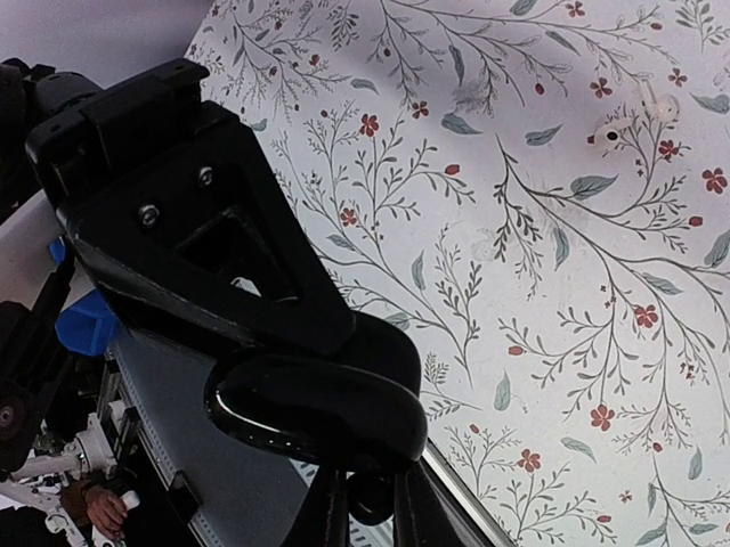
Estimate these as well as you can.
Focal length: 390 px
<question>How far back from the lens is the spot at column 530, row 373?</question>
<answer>around 9.5 inches</answer>
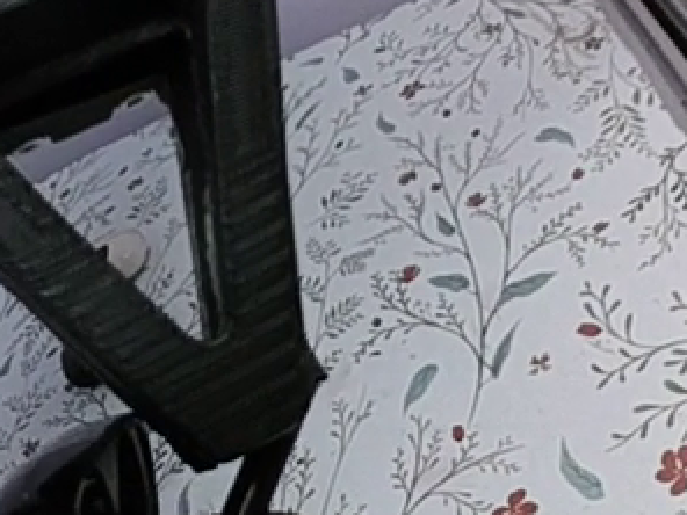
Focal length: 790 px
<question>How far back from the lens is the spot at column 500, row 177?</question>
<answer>around 16.8 inches</answer>
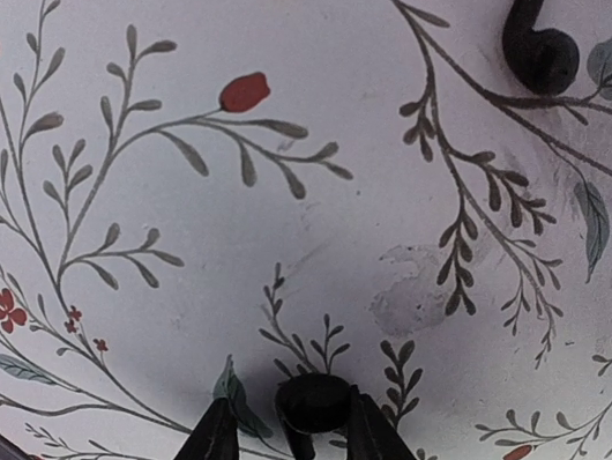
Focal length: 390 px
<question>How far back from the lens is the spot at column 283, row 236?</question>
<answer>around 3.4 inches</answer>
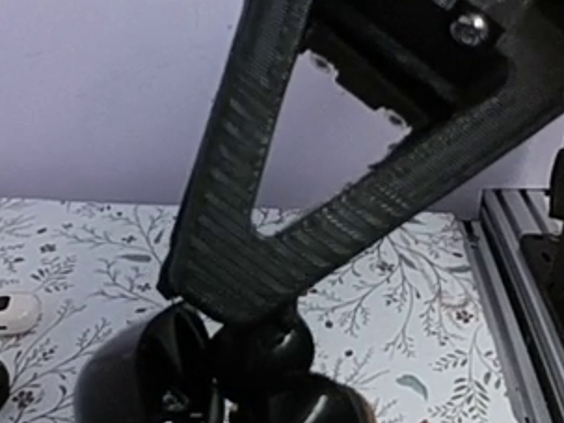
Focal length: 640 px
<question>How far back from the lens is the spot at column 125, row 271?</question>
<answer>around 21.4 inches</answer>
